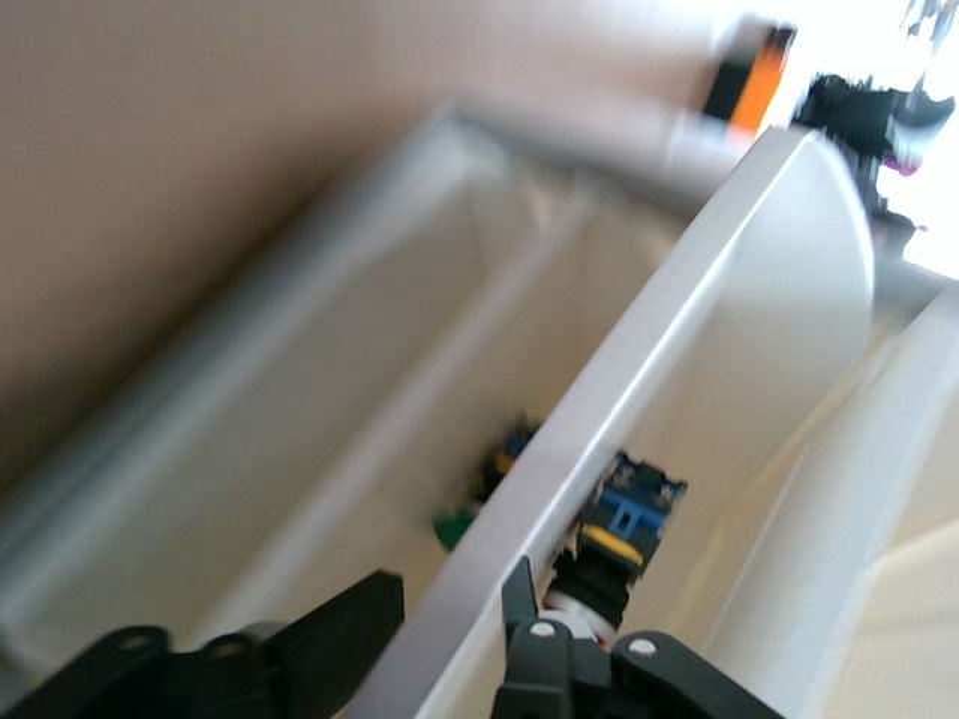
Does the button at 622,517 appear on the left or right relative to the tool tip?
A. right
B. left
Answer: A
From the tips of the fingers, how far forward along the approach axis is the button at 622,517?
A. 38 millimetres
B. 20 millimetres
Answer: B
